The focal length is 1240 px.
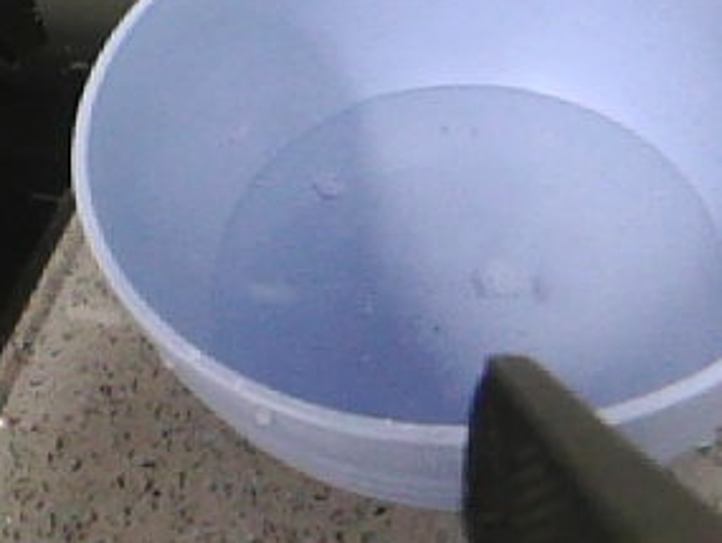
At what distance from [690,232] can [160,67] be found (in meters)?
0.118

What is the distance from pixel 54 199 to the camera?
32.5 cm

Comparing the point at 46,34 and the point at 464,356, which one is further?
the point at 46,34

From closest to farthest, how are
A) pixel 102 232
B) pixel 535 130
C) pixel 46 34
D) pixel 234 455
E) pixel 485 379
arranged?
pixel 485 379
pixel 102 232
pixel 234 455
pixel 535 130
pixel 46 34

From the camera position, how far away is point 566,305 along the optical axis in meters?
0.282

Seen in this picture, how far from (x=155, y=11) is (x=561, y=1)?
93mm

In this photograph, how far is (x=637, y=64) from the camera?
281 mm

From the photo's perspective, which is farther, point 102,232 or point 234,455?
point 234,455

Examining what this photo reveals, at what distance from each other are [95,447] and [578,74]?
140 millimetres

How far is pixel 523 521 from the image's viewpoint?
104mm

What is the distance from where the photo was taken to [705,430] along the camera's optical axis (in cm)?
21.5

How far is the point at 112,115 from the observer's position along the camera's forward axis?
0.826 ft

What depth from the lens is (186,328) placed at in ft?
0.847

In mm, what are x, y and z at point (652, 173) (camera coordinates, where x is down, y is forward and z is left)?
(-22, 284, -64)

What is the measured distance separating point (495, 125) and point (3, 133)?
0.138 meters

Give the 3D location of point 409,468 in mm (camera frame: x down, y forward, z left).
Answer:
(31, 204, -7)

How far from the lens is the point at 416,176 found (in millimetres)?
304

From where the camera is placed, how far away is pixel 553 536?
0.097 m

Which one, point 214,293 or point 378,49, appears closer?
point 214,293

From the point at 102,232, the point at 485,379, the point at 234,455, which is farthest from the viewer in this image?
the point at 234,455

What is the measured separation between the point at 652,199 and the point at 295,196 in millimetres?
81

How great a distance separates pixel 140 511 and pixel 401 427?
0.321 ft

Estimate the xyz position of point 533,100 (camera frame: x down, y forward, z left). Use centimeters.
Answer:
(-4.1, 30.2, -4.1)
